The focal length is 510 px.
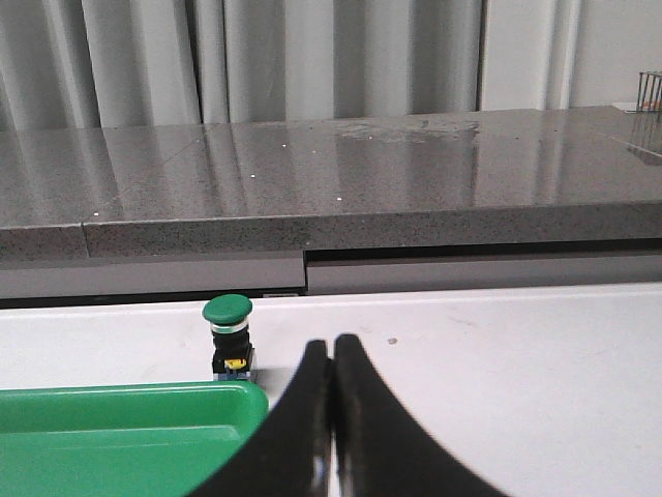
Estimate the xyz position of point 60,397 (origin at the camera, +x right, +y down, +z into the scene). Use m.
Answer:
(-0.201, 0.121, 0.386)

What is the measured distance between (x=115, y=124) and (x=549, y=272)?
960 millimetres

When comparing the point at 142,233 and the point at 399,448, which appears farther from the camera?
the point at 142,233

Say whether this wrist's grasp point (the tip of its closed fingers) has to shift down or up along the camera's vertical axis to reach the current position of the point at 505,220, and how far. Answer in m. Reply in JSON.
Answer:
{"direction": "up", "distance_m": 0.049}

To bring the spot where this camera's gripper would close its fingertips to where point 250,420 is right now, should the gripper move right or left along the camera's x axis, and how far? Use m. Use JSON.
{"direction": "left", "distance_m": 0.059}

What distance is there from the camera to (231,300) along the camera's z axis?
0.406m

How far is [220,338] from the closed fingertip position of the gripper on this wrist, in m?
0.294

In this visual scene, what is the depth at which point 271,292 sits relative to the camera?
22.60 inches

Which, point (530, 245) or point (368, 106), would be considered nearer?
point (530, 245)

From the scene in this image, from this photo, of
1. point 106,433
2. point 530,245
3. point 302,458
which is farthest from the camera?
point 530,245

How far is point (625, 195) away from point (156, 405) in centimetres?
49.5

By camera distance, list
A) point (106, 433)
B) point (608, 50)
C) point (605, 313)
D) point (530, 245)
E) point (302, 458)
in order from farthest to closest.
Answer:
point (608, 50)
point (530, 245)
point (605, 313)
point (106, 433)
point (302, 458)

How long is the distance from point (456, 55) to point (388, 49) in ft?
0.474

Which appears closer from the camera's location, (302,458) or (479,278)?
(302,458)

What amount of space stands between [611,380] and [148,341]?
0.413m

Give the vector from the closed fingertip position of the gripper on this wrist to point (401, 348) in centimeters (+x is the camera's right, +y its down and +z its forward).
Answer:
(6.5, 7.0, 35.1)

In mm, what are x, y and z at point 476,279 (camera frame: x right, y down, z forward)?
(164, 47, 565)

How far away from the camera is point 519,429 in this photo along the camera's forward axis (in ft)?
1.214

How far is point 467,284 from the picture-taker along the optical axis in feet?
1.863

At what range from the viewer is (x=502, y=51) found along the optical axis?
1.070m

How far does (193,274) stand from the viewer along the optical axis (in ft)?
1.848

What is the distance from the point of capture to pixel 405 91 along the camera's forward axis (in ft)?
3.638

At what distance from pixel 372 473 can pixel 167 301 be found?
546 millimetres

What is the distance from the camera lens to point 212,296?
58.3 centimetres

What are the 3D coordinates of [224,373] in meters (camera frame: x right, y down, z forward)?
(-0.081, 0.107, 0.402)

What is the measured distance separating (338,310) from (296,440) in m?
0.465

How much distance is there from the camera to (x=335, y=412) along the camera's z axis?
9.1 centimetres
